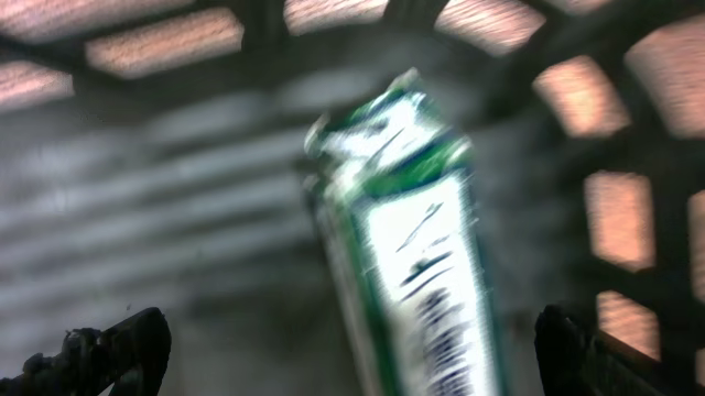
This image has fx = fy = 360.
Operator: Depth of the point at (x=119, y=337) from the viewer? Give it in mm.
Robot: I'd say 75 millimetres.
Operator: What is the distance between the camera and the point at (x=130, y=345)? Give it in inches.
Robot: The camera is 3.1 inches from the point at (x=130, y=345).
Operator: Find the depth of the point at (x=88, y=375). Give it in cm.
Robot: It's roughly 6.6 centimetres from the lens.
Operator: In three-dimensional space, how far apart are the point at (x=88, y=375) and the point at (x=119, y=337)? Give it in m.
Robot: Just about 0.010 metres.
